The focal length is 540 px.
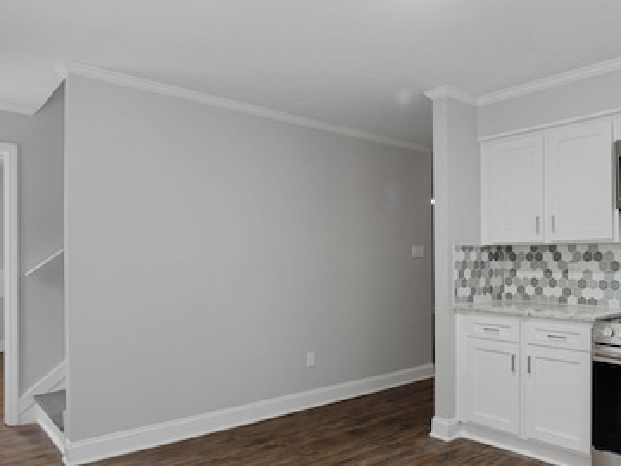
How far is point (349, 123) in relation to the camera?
4930 millimetres

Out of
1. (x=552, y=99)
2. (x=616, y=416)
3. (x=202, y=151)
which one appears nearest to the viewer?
(x=616, y=416)

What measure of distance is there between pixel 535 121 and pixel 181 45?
2.31m

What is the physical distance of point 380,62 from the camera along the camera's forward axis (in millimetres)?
3450

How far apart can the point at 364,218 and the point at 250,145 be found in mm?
1324

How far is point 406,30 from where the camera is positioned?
2.96 m

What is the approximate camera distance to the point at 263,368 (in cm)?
446

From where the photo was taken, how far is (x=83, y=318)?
3.69 metres

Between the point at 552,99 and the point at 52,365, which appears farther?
the point at 52,365

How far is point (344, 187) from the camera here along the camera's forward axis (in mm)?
5060

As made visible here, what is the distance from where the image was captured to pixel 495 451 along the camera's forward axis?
136 inches

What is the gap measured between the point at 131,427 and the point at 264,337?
1.16 m

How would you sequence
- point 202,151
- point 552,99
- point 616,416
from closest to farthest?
point 616,416 → point 552,99 → point 202,151

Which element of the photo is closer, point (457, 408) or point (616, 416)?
point (616, 416)

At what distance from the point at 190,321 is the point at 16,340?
1.48 meters

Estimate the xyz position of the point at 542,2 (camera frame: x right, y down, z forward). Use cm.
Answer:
(113, -112, 256)

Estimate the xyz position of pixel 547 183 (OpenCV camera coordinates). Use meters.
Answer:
(1.61, -0.33, 3.51)

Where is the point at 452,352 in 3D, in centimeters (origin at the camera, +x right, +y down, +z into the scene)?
(104, 87, 380)

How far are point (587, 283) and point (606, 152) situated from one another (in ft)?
3.12

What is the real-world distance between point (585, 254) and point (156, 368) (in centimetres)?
312

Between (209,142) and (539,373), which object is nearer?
(539,373)

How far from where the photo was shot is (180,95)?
4.14 meters

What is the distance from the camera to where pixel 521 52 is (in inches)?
124
